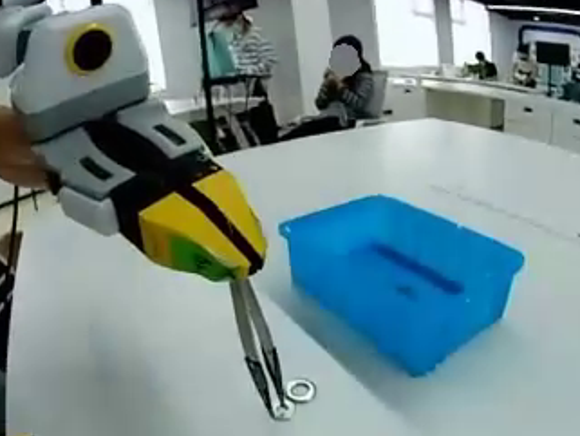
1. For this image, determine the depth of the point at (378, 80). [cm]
Around 233.8 cm
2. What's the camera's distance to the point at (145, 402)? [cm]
Around 20.7 cm
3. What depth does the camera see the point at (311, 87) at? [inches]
Around 178.8 in
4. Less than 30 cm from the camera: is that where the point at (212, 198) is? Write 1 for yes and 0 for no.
1
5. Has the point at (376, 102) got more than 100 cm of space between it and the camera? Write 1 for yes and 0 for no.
1
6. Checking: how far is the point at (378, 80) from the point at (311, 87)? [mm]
Around 2335 mm
